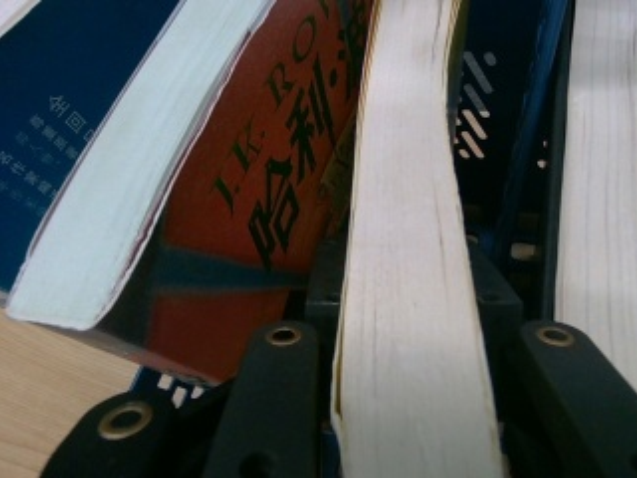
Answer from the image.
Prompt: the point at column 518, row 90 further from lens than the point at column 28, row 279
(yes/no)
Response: Yes.

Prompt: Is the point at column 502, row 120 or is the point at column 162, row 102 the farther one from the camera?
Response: point at column 502, row 120

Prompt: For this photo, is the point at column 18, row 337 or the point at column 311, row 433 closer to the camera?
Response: point at column 311, row 433

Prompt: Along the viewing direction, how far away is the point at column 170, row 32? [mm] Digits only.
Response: 85

